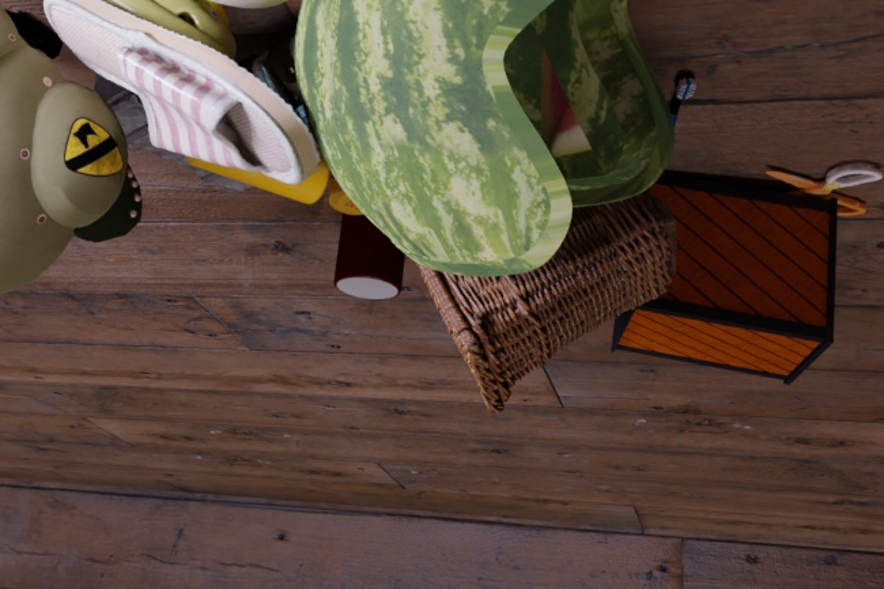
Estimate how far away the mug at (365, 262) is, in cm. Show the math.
Edge pixels: (361, 215), (361, 298)
True size: about 9.1 cm
Apparent size = 298 - 215 = 83 px
Focal length: about 1250 px
Depth = focal length * true size / apparent size = 1250 * 9.1 / 83 = 137.0 cm
